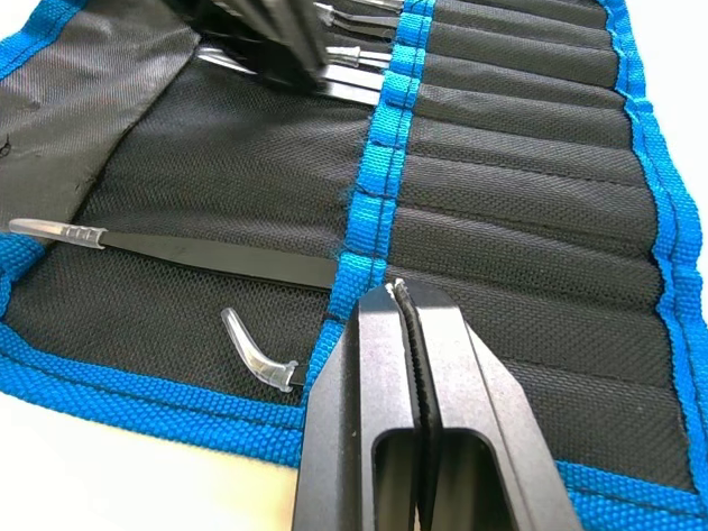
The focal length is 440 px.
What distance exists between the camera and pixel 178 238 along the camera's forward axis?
117 millimetres

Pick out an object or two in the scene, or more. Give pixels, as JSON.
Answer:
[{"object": "curved clear cap", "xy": [257, 358]}]

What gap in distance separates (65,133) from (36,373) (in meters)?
0.076

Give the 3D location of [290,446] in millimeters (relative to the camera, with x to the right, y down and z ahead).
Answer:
(-13, 37, 90)

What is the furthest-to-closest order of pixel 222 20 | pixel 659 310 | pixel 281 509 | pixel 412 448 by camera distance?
pixel 222 20 > pixel 659 310 > pixel 281 509 > pixel 412 448

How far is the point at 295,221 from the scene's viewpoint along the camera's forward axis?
123 mm

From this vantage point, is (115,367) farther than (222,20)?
No

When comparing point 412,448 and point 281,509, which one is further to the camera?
point 281,509

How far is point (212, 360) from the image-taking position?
0.101m

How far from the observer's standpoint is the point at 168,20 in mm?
165

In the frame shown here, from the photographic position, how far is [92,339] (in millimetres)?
103

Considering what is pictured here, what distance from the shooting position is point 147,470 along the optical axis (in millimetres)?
90

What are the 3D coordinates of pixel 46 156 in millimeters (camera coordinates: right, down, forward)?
(-91, -32, 129)

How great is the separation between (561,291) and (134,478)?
0.109 metres

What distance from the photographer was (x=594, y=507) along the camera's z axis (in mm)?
87

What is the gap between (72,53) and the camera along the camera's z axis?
15.6 centimetres

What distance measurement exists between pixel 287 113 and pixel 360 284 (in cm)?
7.2

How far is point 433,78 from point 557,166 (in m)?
0.058
